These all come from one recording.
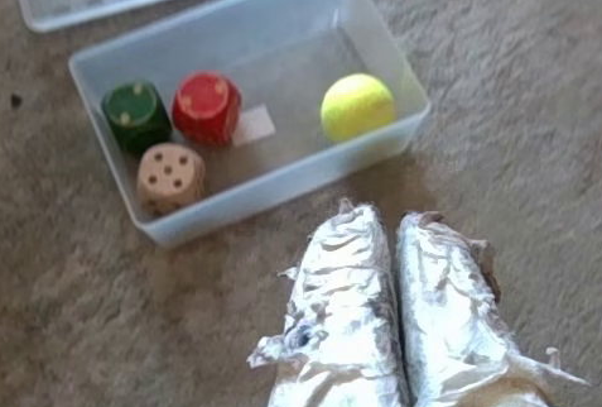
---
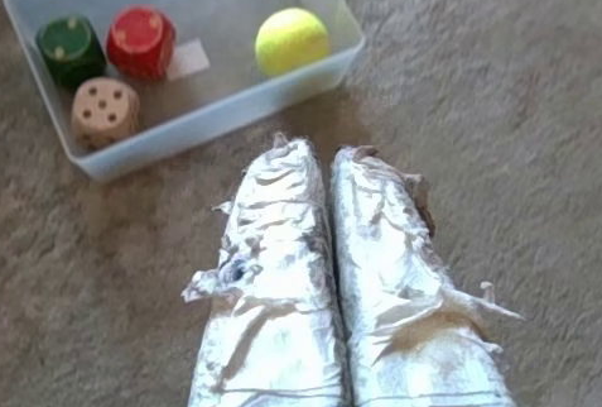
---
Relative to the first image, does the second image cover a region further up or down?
down

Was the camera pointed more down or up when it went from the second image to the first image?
up

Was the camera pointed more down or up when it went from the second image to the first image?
up

